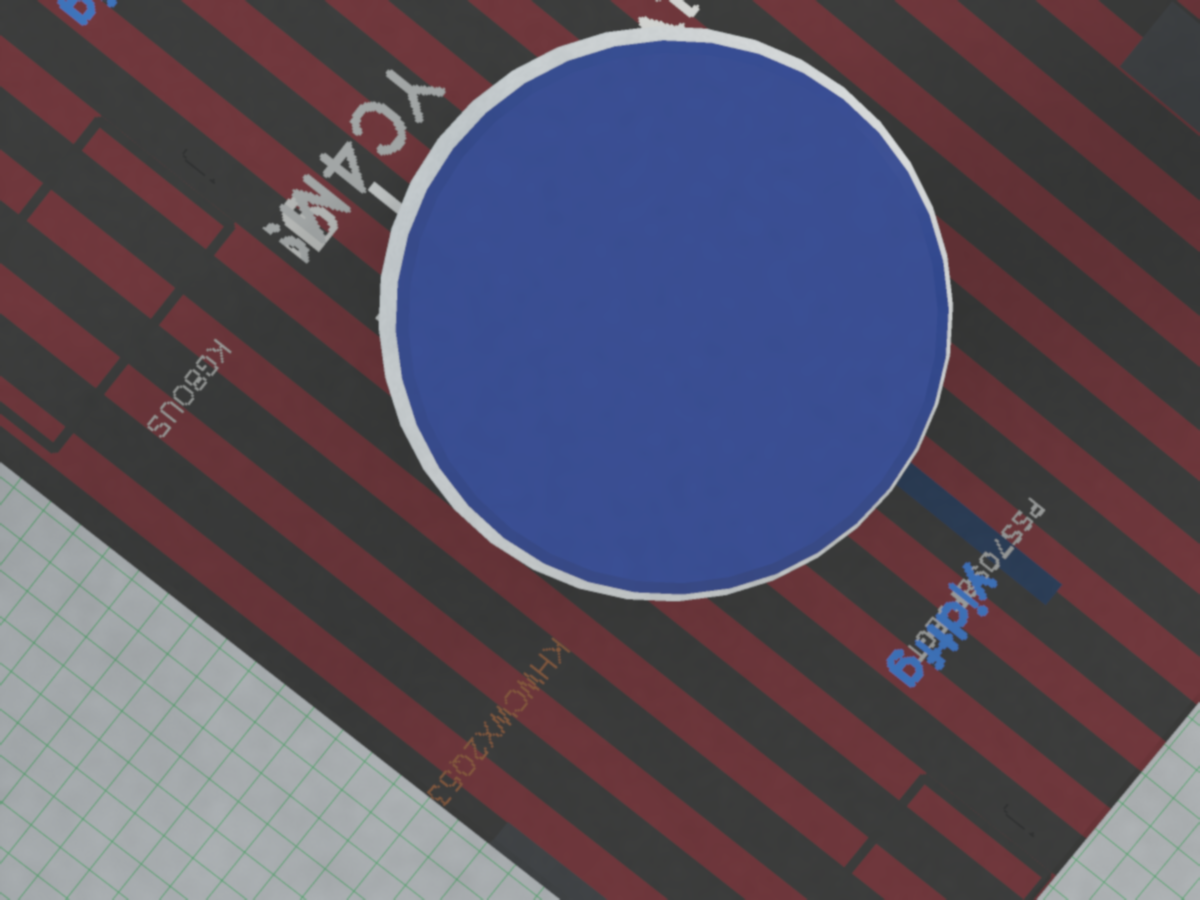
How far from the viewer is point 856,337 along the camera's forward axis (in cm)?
36.6

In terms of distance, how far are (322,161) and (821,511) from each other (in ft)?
0.560

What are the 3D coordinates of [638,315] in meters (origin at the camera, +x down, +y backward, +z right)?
(-0.020, -0.365, 0.006)

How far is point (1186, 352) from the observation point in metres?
0.506

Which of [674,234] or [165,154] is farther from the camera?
[165,154]

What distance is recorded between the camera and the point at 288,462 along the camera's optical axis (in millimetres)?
503

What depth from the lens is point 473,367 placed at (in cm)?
36.5

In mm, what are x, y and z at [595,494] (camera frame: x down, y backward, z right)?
(7, -367, -1)

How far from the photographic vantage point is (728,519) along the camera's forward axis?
0.367 m

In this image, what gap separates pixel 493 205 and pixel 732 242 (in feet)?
0.115

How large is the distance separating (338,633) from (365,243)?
0.258 ft

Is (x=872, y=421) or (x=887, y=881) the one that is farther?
(x=887, y=881)

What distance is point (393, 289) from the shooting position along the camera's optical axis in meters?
0.381

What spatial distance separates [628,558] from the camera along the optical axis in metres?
0.367

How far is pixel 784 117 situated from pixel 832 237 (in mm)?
19

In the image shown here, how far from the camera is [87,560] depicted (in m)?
1.158
